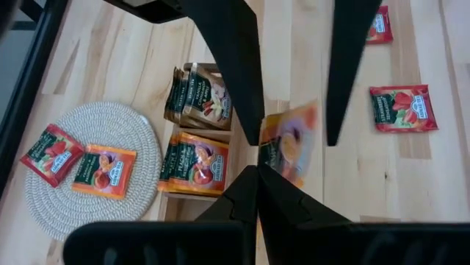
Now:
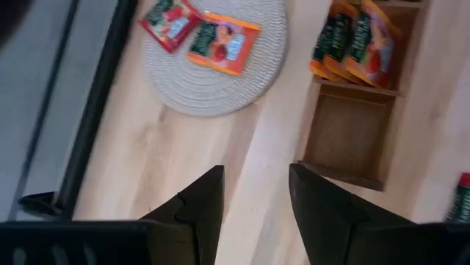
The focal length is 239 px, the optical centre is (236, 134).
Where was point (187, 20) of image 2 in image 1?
[70, 154]
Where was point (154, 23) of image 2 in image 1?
[38, 160]
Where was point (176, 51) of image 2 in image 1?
[61, 183]
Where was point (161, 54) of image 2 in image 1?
[46, 188]
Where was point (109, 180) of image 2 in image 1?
out of view
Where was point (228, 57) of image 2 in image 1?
[111, 183]
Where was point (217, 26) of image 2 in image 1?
[98, 156]
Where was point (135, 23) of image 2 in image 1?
[18, 162]
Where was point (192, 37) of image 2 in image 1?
[76, 169]
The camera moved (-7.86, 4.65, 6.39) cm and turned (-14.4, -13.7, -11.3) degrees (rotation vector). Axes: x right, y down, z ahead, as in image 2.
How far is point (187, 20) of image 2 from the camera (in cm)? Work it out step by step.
Same point in image 1: (70, 154)
Lens distortion: small
Without the rotation = (70, 154) rotated by (14.4, 13.7, 11.3) degrees = (146, 70)
Shift in y = 70 - 20 = 50 px
Pixels from centre = 70 - 134 = -64 px
Depth = (focal length × move down - pixels from centre × move ahead) / shift = (239 × 4.65 - (-64) × 6.39) / 50 = (1111.35 - (-408.96)) / 50 = 1520.31 / 50 = 30.4 cm
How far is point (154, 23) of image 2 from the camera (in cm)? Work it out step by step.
Same point in image 1: (38, 160)
Lens distortion: small
Without the rotation = (38, 160) rotated by (14.4, 13.7, 11.3) degrees = (121, 71)
Shift in y = 71 - 23 = 48 px
Pixels from centre = 71 - 134 = -63 px
Depth = (focal length × move down - pixels from centre × move ahead) / shift = (239 × 4.65 - (-63) × 6.39) / 48 = (1111.35 - (-402.57)) / 48 = 1513.92 / 48 = 31.5 cm
